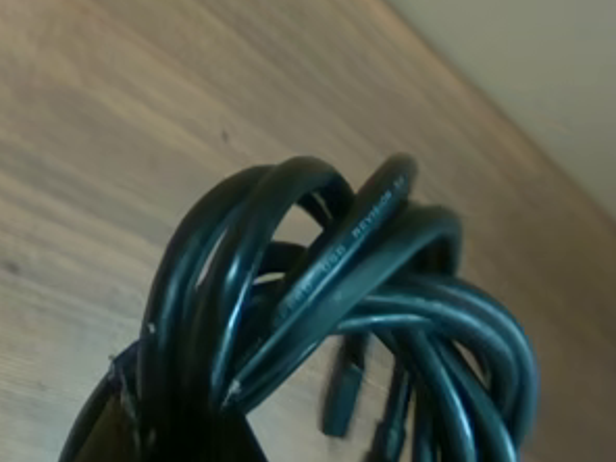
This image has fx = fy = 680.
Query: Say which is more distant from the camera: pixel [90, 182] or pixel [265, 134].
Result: Pixel [265, 134]
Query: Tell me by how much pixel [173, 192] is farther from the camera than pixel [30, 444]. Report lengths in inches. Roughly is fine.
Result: Roughly 2 inches
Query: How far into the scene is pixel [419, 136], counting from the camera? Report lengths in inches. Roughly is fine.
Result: Roughly 20 inches
